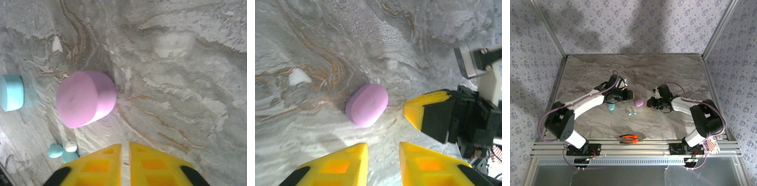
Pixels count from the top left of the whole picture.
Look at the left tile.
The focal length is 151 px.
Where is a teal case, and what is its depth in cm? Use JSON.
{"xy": [11, 92], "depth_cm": 22.6}
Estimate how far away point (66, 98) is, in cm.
12.2
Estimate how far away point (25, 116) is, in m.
0.255
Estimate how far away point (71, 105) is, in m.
0.119
